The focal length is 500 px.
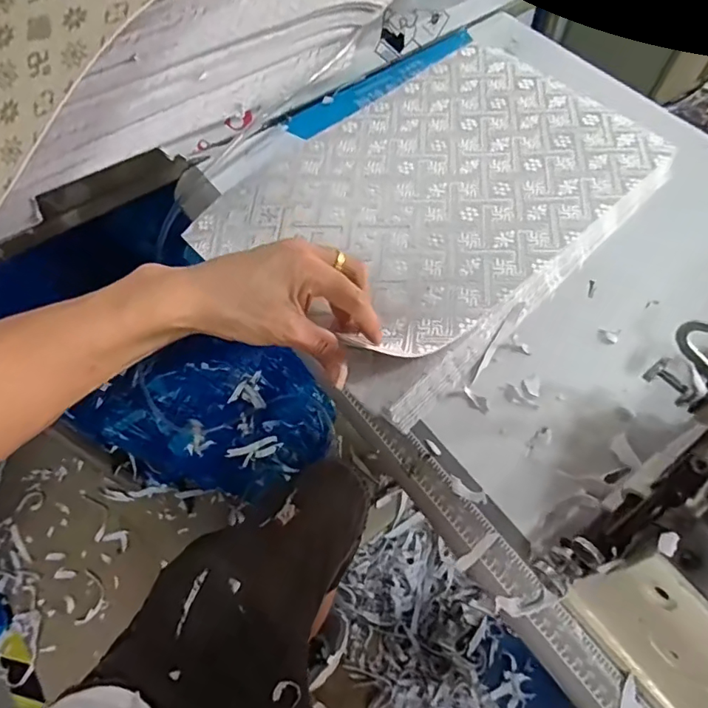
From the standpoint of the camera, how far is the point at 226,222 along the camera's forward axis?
485 mm

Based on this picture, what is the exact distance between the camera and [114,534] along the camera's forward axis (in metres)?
1.052

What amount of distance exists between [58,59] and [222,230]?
0.180 m

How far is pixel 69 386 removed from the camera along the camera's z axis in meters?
0.321

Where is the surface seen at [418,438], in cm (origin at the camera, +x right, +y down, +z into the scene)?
(5.4, 7.0, 41.6)

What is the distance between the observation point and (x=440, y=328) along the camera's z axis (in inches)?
16.38

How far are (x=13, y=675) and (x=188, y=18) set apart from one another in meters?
1.125

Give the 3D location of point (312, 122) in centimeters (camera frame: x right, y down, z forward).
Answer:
(-5.0, -28.2, 61.2)

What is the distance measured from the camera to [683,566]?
0.839 ft

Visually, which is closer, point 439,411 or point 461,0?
point 439,411

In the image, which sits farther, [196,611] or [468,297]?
[196,611]

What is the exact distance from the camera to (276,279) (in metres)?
0.338

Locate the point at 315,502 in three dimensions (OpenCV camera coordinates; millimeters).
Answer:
(-47, 184, 623)

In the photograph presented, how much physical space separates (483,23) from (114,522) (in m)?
1.115

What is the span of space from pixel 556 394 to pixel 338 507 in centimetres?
32.8

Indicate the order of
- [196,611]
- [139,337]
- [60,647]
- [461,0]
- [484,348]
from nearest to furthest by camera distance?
[139,337], [484,348], [196,611], [461,0], [60,647]

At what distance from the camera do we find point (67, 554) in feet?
3.390

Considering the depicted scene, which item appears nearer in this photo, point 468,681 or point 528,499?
point 528,499

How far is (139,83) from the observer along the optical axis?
47.2 centimetres

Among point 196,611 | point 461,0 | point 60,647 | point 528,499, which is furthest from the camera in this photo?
point 60,647

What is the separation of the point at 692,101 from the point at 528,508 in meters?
1.828

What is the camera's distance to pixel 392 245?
1.509 feet

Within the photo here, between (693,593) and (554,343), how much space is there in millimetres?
238
